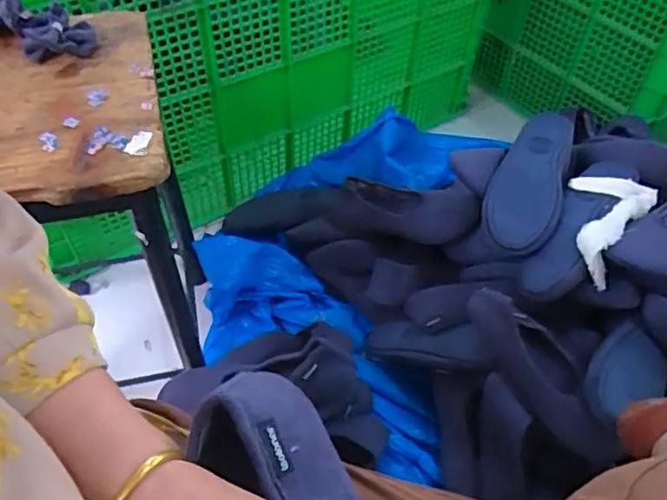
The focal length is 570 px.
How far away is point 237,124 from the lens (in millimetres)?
1064

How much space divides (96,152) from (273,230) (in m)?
0.61

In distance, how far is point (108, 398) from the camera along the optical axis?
273 mm

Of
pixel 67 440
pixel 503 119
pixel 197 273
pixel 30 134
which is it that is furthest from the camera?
pixel 503 119

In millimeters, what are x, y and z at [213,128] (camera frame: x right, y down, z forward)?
(-217, -219, 1037)

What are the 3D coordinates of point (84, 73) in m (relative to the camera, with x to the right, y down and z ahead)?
(-0.258, -0.183, 0.594)

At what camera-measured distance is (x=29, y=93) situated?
0.58 m

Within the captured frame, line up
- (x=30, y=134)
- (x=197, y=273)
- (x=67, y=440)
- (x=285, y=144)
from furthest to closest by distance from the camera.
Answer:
(x=285, y=144), (x=197, y=273), (x=30, y=134), (x=67, y=440)

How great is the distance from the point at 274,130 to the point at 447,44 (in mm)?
449

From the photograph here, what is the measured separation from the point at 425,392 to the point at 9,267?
754 mm

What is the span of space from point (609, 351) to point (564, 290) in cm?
9.4

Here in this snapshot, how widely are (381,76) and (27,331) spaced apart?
1049 mm

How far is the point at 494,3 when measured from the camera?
127.4 centimetres

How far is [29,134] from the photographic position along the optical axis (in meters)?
0.54

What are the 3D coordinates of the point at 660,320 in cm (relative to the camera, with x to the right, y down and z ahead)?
(43.6, 9.4, 76.6)

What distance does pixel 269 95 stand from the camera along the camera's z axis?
105.6 cm

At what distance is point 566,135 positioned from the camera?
2.832 feet

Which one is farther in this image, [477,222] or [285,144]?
[285,144]

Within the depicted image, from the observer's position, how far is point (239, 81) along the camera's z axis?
3.267 ft

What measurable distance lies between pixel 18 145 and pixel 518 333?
0.61 metres

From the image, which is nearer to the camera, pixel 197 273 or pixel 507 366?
pixel 507 366

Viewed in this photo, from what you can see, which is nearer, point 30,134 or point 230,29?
point 30,134

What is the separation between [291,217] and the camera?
1112 mm
